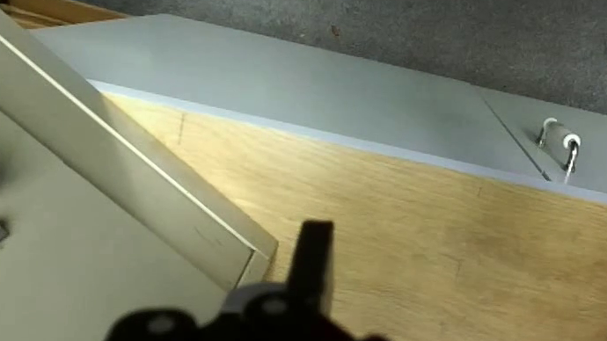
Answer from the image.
1. Judge whether the wooden tabletop seen at (472, 226) lies more than 0.21 metres away from the camera. (Y/N)
Y
